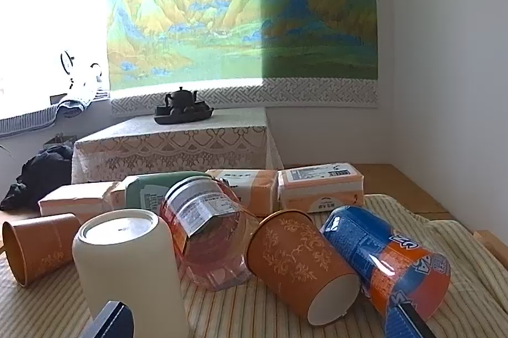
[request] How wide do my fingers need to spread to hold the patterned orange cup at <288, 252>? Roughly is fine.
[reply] 59 millimeters or so.
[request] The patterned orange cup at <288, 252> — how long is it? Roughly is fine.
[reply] It comes to about 103 millimeters.
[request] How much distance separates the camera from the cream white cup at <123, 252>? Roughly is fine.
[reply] Close to 196 millimeters.
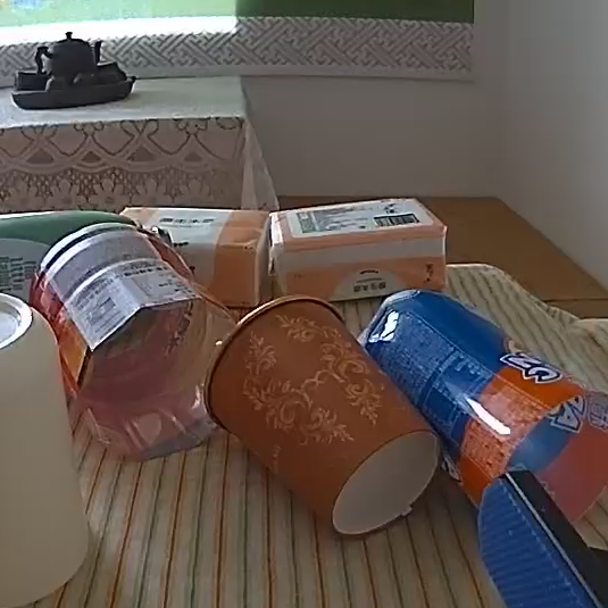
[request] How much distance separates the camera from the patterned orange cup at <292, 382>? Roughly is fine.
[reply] Close to 268 millimeters.
